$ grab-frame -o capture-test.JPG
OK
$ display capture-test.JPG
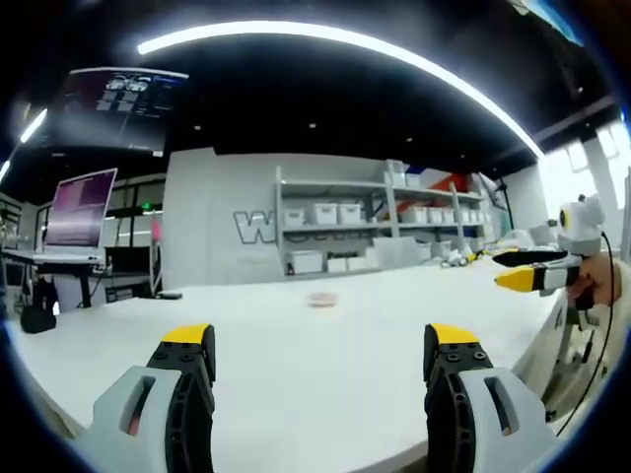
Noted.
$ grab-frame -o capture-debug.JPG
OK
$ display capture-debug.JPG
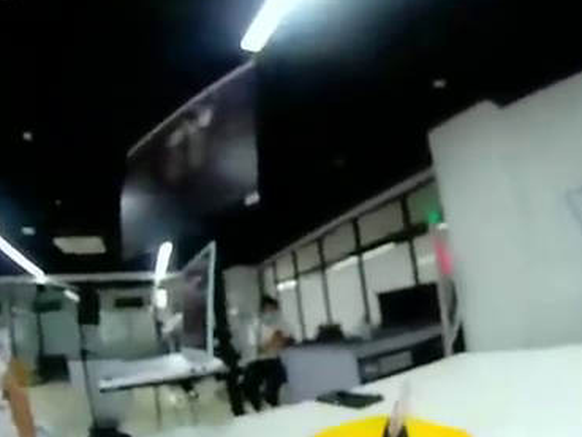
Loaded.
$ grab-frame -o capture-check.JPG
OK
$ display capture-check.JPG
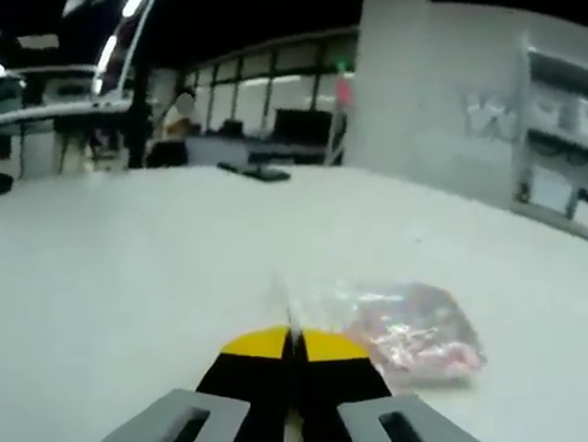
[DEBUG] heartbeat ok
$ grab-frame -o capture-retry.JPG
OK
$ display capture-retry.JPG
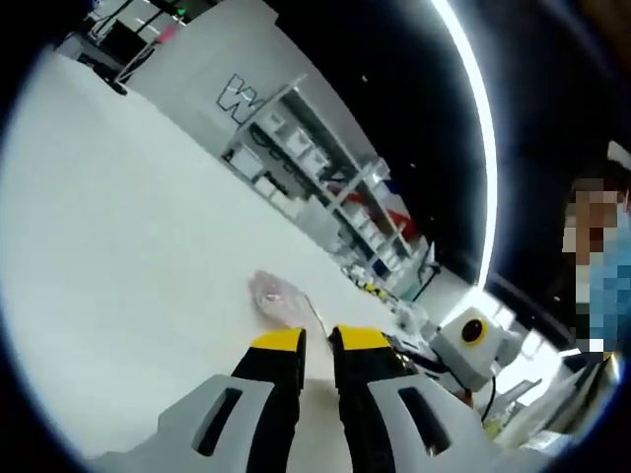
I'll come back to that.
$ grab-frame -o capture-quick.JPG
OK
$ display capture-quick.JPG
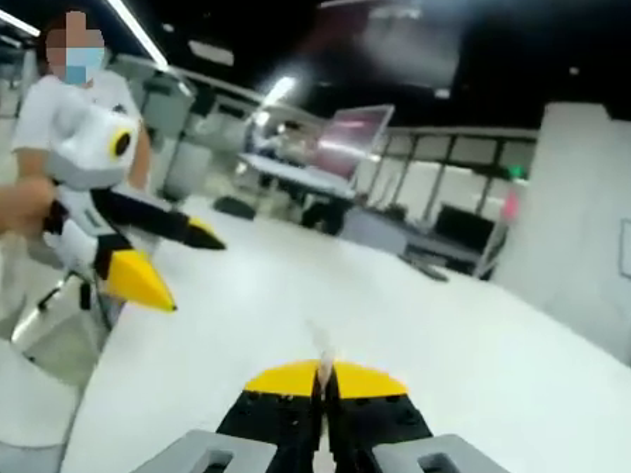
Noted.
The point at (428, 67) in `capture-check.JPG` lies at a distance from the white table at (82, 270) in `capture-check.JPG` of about 279.6 cm.
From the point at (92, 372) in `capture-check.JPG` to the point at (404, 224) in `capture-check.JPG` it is 39.1 cm.
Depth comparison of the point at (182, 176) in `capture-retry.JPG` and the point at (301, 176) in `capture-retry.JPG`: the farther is the point at (301, 176) in `capture-retry.JPG`.
